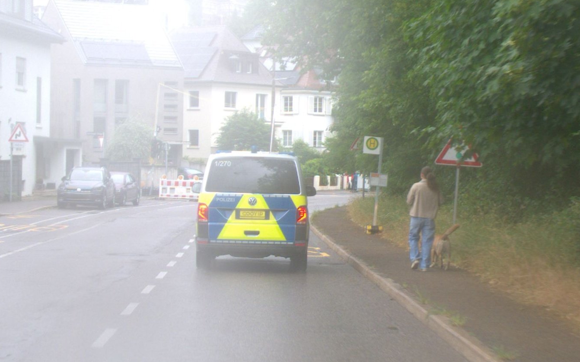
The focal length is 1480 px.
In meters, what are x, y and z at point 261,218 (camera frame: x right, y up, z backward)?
(-0.45, -0.58, -23.23)

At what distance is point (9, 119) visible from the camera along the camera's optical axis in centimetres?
6365

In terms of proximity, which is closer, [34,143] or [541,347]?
[541,347]

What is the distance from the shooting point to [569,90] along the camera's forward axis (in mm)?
13602

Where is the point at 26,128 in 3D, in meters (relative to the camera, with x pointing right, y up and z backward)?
(-10.35, 2.05, -57.84)

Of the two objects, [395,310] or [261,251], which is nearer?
[395,310]

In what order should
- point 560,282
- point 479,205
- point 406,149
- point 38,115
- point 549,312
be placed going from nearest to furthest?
point 549,312 < point 560,282 < point 479,205 < point 406,149 < point 38,115

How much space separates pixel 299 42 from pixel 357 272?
37349 mm

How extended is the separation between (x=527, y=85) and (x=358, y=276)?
10.4 m

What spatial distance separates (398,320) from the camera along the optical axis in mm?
16364

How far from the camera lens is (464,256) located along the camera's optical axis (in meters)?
23.3

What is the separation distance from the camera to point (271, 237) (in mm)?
23263

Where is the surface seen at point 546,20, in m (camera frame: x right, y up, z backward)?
(2.18, 1.35, -12.63)

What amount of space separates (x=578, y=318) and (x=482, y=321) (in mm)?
1187

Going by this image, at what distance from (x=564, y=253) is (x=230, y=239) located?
537 centimetres

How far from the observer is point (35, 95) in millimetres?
67105

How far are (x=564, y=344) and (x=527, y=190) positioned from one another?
17227 millimetres

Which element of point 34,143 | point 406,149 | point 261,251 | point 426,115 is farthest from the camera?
point 34,143

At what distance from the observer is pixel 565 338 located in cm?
1347

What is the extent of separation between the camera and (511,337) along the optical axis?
13412mm

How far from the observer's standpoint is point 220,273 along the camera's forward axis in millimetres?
23352

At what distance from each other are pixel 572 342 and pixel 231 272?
436 inches

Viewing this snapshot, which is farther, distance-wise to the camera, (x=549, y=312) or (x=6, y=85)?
(x=6, y=85)
